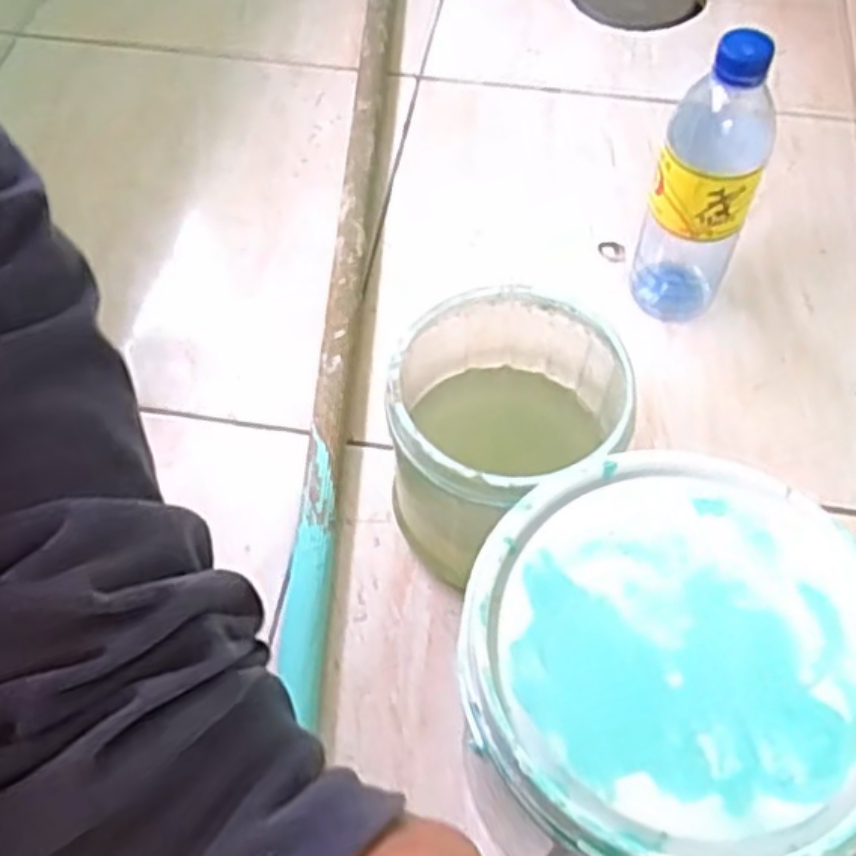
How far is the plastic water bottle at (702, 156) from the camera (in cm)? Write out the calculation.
Opposite edges: (760, 29), (648, 315)
Real size ≈ 20.9 cm
Apparent size = √((760 − 648)² + (315 − 29)²) = 307 px
Focal length ≈ 910 px
Depth = focal length × real size / apparent size = 910 × 20.9 / 307 = 62.0 cm
